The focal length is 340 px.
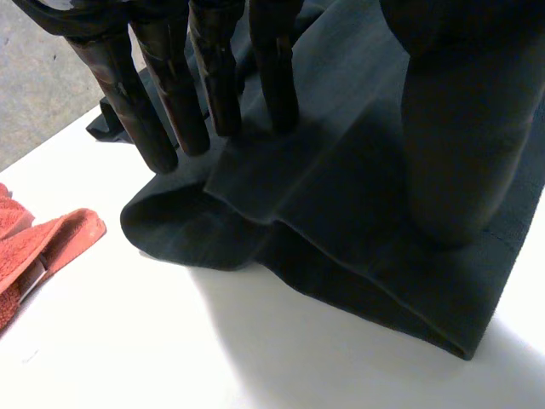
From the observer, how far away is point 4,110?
0.578m

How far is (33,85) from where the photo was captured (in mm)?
585

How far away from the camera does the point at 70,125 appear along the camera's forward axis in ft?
1.942

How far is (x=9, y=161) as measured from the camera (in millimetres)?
608

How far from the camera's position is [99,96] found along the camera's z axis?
0.640 metres

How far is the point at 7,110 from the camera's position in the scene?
580mm

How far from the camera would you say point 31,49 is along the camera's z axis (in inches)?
22.25
